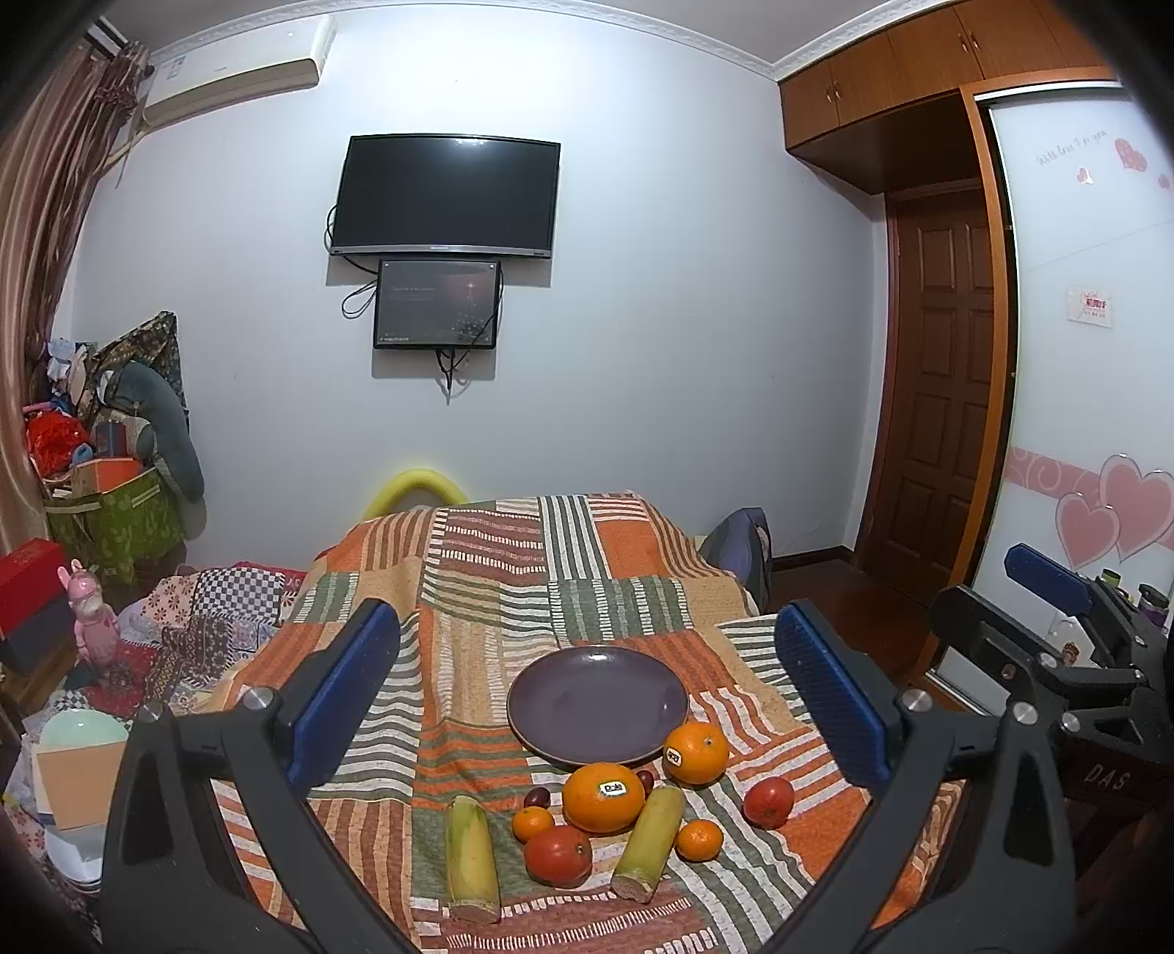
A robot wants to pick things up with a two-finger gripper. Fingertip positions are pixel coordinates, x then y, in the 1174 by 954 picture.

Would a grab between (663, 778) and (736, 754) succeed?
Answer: Yes

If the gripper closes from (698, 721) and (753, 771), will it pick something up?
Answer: No

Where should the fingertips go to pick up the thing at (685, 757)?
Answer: [[652, 750], [737, 768]]

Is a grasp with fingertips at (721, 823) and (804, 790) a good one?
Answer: Yes

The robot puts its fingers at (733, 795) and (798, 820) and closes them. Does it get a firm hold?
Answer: Yes

